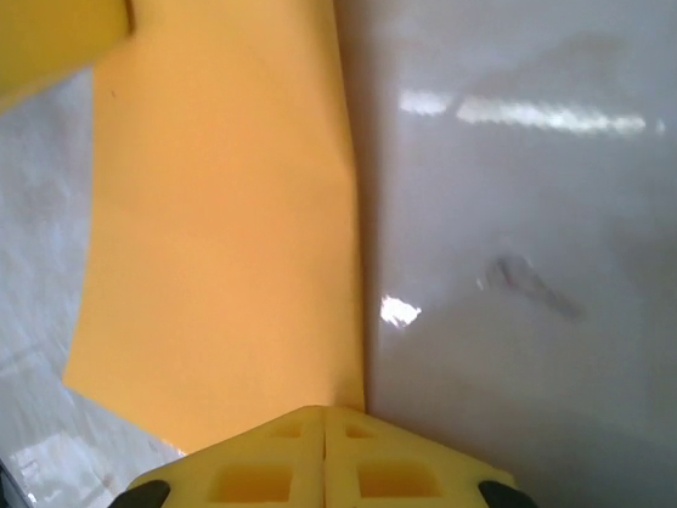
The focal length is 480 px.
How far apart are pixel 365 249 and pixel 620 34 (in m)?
0.044

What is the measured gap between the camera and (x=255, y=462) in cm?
7.0

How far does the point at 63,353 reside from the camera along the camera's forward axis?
0.595 feet

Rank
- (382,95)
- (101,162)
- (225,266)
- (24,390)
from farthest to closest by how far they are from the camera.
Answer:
(24,390) > (101,162) > (225,266) > (382,95)

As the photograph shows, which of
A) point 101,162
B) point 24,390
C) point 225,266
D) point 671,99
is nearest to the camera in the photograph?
point 671,99

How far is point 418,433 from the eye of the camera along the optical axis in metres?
0.080

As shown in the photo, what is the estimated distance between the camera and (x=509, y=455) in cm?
7.0

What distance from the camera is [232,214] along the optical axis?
0.313 feet

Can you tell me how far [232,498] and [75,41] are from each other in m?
0.086

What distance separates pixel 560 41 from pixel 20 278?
0.722 feet

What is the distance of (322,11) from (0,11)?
0.175 feet

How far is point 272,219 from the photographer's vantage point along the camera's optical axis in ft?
0.291

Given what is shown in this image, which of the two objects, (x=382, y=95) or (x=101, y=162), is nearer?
(x=382, y=95)

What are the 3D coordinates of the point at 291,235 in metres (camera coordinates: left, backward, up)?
(0.009, -0.087, 0.003)

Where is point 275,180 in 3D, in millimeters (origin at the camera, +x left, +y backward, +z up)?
(11, -86, 13)

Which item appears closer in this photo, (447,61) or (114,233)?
(447,61)

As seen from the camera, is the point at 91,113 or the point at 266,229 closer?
the point at 266,229

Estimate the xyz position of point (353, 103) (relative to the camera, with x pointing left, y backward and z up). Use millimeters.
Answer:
(-2, -75, 24)

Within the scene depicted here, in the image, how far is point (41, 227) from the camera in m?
0.171

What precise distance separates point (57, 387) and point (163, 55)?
159mm

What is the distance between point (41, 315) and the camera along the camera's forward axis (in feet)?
0.624

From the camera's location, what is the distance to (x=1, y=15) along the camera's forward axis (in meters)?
0.076

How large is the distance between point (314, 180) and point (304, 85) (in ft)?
0.050
